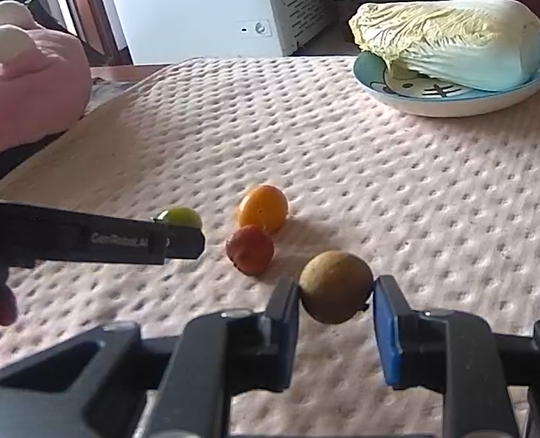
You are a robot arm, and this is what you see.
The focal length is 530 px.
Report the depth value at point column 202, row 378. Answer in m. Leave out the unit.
0.075
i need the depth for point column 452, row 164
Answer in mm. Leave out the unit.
385
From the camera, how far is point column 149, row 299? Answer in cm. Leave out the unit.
35.0
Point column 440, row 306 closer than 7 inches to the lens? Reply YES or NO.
NO
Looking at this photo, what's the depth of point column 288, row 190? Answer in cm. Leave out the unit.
41.6
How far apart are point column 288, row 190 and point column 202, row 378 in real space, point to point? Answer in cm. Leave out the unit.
34.5
